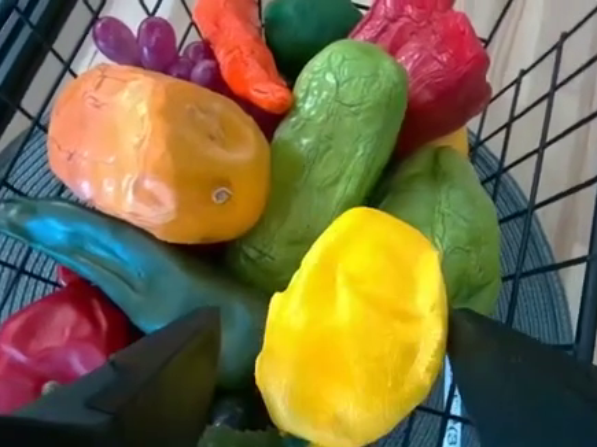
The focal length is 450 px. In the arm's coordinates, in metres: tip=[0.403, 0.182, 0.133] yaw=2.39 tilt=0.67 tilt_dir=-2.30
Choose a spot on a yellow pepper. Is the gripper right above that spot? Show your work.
Yellow pepper: at (354, 329)
Spot straight below the gripper: (343, 328)
Offset right in the image ≈ 0.003 m
Offset up in the image ≈ 0.000 m
Image right, in the arm's axes = (cos(yaw), sin(yaw)) = (cos(2.39), sin(2.39)) = (-0.731, 0.683)
Image up, in the arm's axes = (-sin(yaw), cos(yaw)) = (-0.683, -0.731)
Move = offset right × image right + offset up × image up = 0.003 × (-0.731, 0.683) + 0.000 × (-0.683, -0.731) = (-0.002, 0.002) m
Target = tip + move = (0.403, 0.182) + (-0.002, 0.002) = (0.401, 0.184) m
Distance to move = √((-0.002)² + 0.002²) = 0.003 m
Lined up (within 0.02 m)? 0.003 < 0.02, so yes
